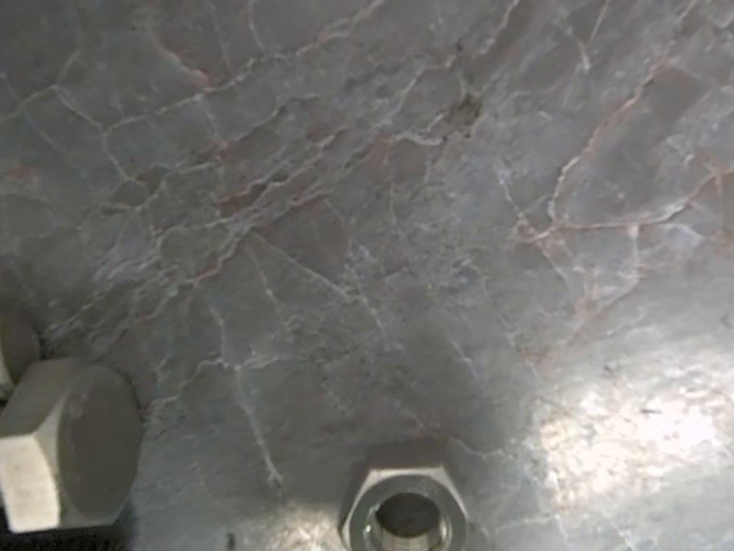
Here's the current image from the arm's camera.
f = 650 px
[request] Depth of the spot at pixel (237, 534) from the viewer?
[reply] 126mm.
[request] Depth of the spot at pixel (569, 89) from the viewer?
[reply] 107mm.
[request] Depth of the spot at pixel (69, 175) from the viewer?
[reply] 113mm.
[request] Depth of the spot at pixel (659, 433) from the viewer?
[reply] 118mm.
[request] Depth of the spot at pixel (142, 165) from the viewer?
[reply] 112mm.
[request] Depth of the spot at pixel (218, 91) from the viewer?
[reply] 109mm.
